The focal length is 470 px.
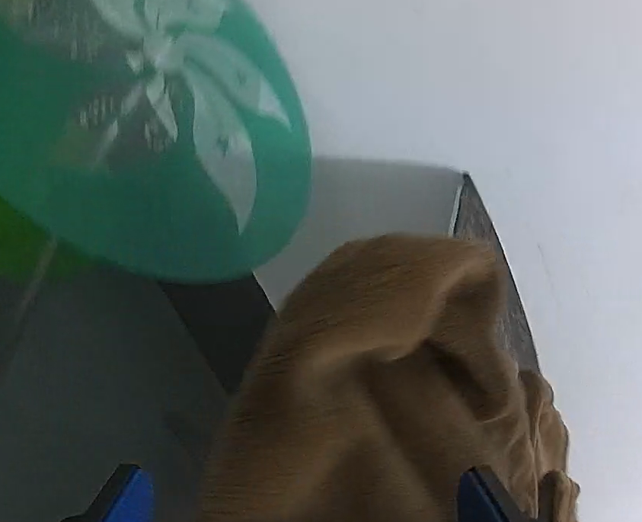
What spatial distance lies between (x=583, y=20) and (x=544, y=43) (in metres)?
0.067

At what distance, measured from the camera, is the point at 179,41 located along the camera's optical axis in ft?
1.309

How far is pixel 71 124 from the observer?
27.9 centimetres

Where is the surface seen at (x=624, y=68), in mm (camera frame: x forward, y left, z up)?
(471, -391, 268)

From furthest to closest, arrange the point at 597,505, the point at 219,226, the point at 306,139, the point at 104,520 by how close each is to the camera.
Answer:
the point at 597,505
the point at 306,139
the point at 219,226
the point at 104,520

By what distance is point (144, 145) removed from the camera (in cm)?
33.2

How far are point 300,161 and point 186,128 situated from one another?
18.1cm

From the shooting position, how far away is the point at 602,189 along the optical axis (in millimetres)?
552

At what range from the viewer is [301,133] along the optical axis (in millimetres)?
554

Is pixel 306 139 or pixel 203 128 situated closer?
pixel 203 128

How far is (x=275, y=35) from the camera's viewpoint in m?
0.596

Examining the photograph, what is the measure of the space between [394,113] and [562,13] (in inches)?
10.77

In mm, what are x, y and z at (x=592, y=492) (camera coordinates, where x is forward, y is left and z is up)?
(774, -591, -469)

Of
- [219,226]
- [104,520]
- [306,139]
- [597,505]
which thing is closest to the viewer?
[104,520]

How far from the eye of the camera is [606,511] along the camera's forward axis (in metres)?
0.782

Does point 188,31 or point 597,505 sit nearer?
point 188,31

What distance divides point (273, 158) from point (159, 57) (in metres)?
0.168

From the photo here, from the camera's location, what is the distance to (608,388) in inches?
26.38

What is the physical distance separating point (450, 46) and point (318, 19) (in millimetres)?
176

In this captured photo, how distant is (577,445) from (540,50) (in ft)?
2.277

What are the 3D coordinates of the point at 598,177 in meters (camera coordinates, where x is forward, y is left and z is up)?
(0.548, -0.377, 0.128)

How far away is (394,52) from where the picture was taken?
0.565 metres

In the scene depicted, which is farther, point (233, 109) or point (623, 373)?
point (623, 373)
